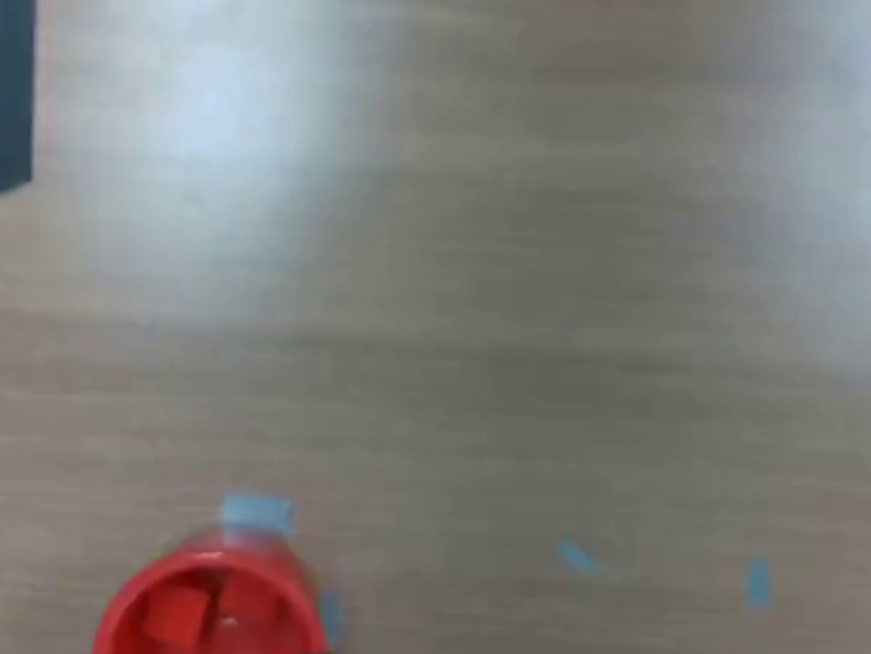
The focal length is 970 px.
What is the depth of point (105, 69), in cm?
45.2
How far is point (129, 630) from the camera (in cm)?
42.2
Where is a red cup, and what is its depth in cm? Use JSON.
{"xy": [197, 638], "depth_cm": 45.4}
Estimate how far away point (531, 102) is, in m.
0.466
